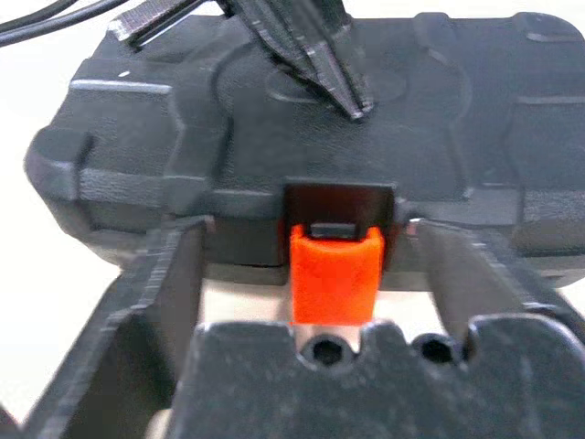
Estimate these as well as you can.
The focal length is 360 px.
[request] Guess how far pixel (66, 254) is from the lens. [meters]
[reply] 0.181 metres.
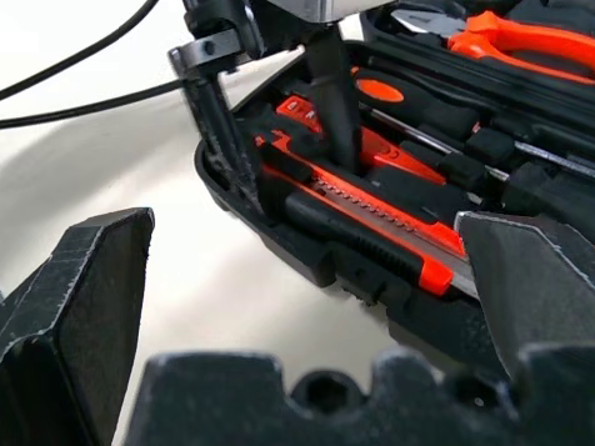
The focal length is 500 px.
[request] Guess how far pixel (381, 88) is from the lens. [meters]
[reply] 0.270 metres.
